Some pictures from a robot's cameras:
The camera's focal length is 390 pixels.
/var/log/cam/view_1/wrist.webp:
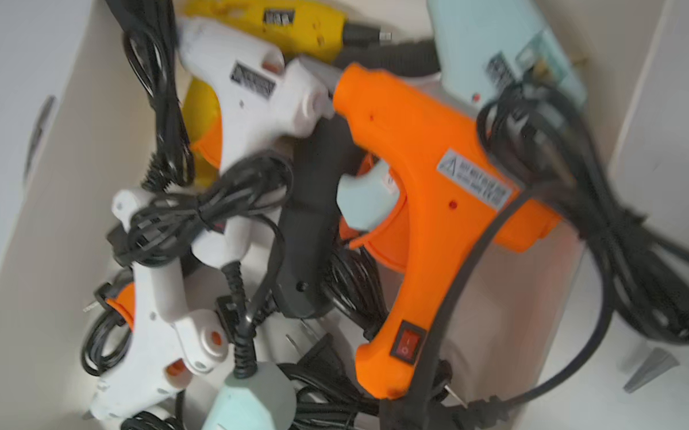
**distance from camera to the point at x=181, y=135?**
22.1 cm

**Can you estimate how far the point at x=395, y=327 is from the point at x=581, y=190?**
7.7 cm

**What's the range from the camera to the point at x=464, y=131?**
16.6 cm

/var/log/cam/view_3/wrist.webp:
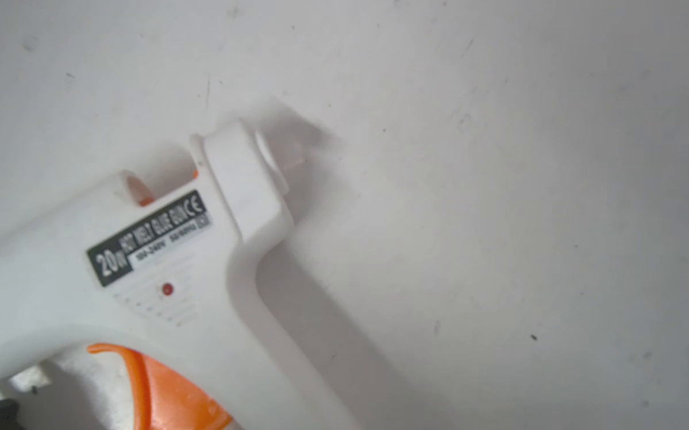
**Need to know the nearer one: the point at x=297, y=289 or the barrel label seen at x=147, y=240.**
The barrel label seen at x=147, y=240

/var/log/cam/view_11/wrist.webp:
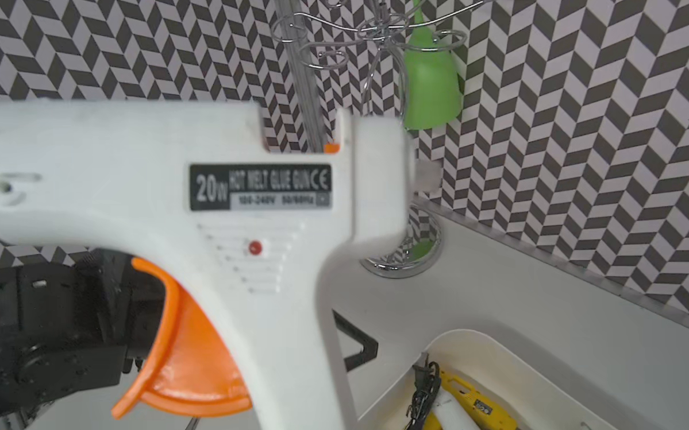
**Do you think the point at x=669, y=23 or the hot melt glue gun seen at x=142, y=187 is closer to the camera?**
The hot melt glue gun seen at x=142, y=187

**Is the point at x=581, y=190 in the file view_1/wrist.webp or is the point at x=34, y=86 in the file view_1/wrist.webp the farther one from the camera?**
The point at x=34, y=86 in the file view_1/wrist.webp

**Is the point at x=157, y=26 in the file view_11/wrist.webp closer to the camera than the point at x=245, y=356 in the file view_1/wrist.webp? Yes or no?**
No

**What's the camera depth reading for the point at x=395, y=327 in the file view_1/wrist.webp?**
15.8 cm

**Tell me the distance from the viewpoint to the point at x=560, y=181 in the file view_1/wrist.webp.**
14.6 cm

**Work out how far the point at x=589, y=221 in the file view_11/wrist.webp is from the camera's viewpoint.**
56.5 cm

